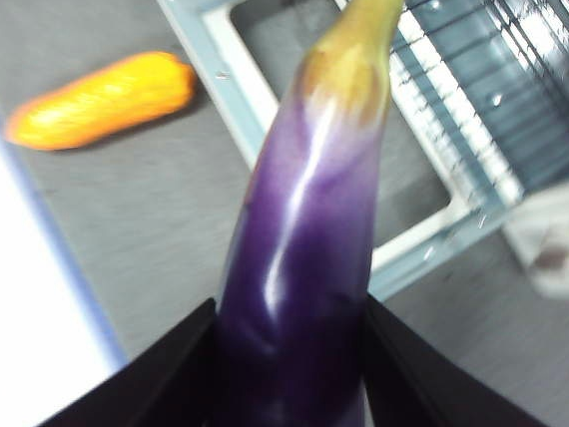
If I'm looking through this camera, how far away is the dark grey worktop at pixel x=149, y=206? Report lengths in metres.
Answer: Along the camera's viewing axis, the dark grey worktop at pixel x=149, y=206 is 0.357 m out.
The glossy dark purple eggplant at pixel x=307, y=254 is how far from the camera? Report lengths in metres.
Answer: In this image, the depth of the glossy dark purple eggplant at pixel x=307, y=254 is roughly 0.090 m.
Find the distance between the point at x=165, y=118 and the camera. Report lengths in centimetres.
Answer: The point at x=165, y=118 lies at roughly 37.0 cm from the camera.
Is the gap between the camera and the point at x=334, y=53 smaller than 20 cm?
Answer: yes
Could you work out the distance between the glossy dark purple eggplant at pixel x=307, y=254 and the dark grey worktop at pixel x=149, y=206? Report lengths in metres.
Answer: The straight-line distance between the glossy dark purple eggplant at pixel x=307, y=254 and the dark grey worktop at pixel x=149, y=206 is 0.290 m.
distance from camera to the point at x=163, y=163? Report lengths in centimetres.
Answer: In camera coordinates, the point at x=163, y=163 has a depth of 36.4 cm.
